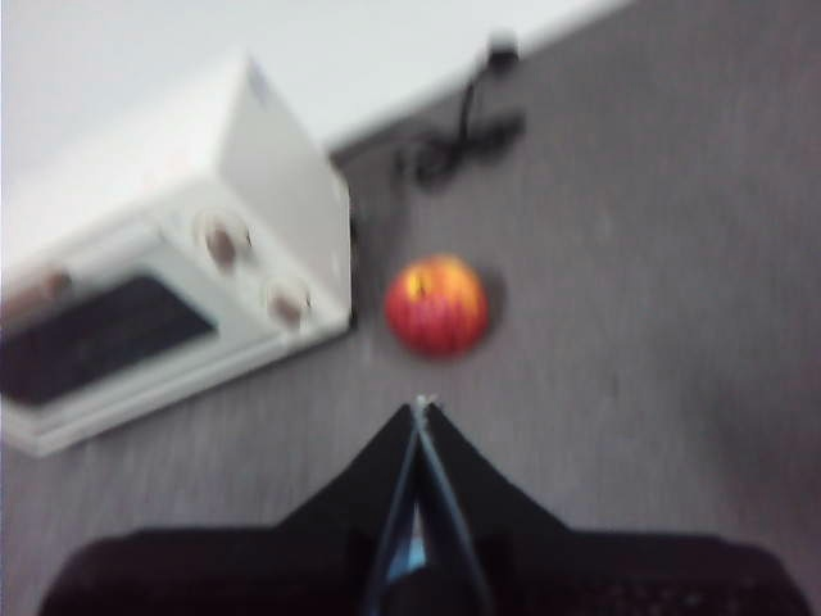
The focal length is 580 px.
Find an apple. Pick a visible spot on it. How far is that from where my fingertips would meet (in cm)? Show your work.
Where the fingertips would meet: at (420, 417), depth ≈ 13.4 cm
Apple: at (434, 300), depth ≈ 40.6 cm
Ahead = object depth − fingertip depth = 40.6 − 13.4 = 27.2 cm
Right of the fingertips ≈ 1.0 cm
Down from the fingertips ≈ -3.0 cm
Straight-line distance = √(ahead² + right² + down²) = √(27.2² + 1.0² + (-3.0)²) = 27.4 cm
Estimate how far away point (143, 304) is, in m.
0.452
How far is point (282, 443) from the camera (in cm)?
47.2
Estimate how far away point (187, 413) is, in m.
0.550
